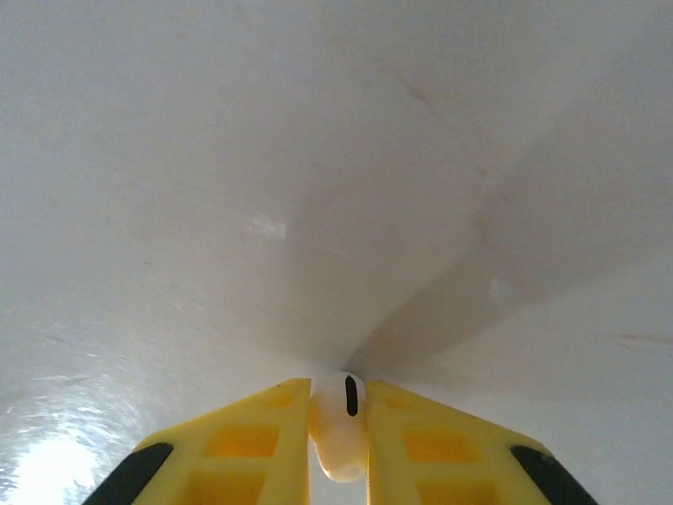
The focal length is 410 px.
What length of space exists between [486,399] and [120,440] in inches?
4.56

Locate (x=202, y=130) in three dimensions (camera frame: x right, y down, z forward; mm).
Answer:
(-24, -23, 76)

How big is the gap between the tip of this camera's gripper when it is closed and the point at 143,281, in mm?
54

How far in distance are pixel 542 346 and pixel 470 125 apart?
0.049 meters

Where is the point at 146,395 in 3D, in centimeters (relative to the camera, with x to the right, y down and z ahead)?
(-5.4, 4.1, 11.9)

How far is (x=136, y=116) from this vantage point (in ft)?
0.254

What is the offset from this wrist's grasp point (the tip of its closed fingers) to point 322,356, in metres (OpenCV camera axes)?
(-0.004, -0.009, 0.004)

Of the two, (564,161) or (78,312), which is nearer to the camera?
(564,161)

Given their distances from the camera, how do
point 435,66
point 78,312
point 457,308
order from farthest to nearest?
1. point 78,312
2. point 457,308
3. point 435,66

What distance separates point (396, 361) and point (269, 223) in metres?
0.043

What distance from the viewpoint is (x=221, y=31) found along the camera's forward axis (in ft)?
0.221

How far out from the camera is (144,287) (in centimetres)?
9.9

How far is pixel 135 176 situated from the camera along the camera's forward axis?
8.4cm

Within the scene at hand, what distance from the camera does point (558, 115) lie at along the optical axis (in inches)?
2.51

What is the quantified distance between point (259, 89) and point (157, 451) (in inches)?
2.37

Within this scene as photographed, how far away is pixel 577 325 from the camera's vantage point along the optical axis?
0.081m

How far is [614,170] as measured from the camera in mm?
66

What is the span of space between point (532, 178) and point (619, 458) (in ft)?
0.244

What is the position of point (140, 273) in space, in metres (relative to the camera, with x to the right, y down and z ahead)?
(-0.045, 0.005, 0.096)

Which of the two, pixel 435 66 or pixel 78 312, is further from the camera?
pixel 78 312

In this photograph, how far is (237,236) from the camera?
8.6 cm

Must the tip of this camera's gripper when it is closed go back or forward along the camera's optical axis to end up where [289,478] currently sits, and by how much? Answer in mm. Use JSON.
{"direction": "back", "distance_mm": 38}

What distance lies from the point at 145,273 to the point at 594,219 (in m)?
0.093

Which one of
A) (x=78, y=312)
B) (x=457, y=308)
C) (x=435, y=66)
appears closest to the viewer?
(x=435, y=66)

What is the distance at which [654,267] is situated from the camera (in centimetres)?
7.3

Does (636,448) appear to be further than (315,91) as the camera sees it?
Yes

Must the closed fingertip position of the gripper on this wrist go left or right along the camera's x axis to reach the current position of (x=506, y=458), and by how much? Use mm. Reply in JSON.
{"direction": "right", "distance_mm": 24}
